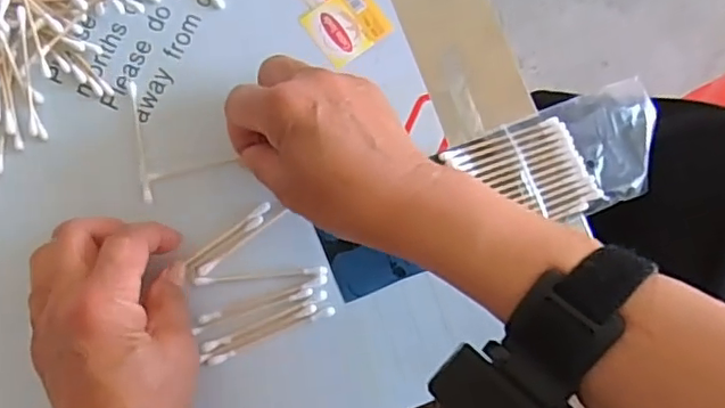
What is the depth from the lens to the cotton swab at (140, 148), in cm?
36.6
